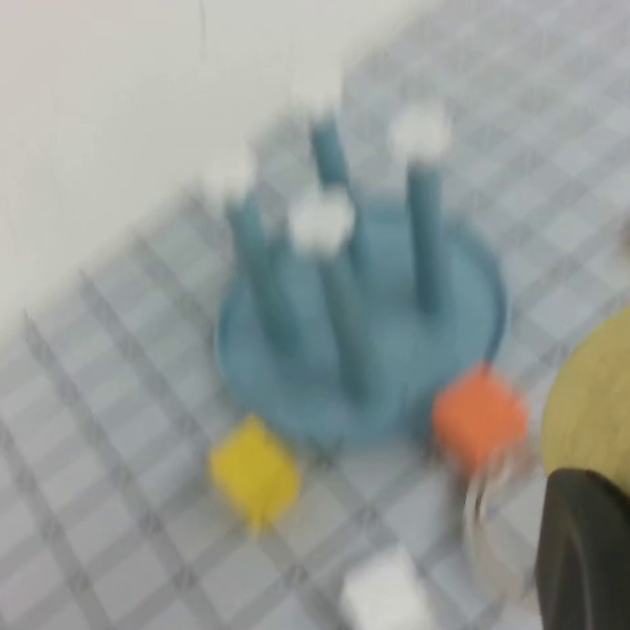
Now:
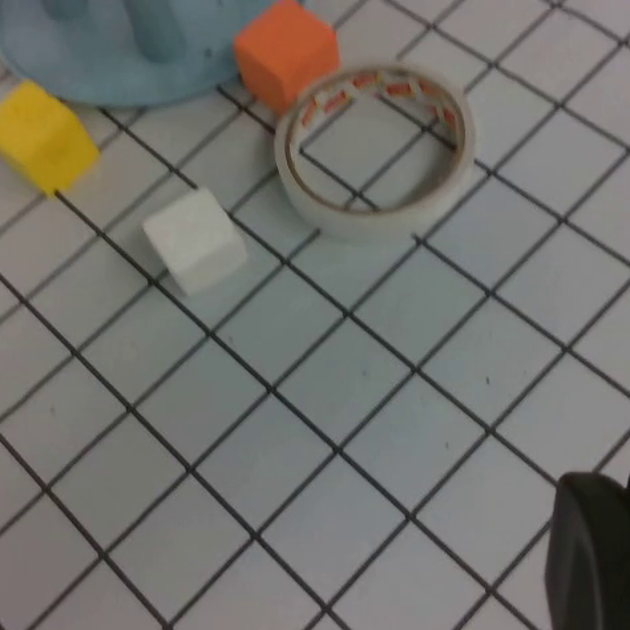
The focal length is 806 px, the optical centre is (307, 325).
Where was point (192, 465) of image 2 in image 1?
out of view
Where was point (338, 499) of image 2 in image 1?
out of view
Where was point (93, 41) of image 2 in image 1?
[304, 375]
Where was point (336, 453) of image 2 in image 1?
out of view
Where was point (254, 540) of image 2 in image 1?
out of view
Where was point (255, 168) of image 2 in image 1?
[444, 517]
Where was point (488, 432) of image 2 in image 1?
out of view
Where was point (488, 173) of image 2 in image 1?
out of view
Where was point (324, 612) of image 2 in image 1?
out of view
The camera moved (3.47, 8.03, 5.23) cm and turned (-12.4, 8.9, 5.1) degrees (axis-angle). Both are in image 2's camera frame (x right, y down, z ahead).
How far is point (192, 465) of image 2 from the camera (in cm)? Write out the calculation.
In image 1: out of view, so can't triangulate
Depth: about 34.1 cm
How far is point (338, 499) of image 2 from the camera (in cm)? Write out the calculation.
In image 1: out of view, so can't triangulate
Depth: about 32.7 cm
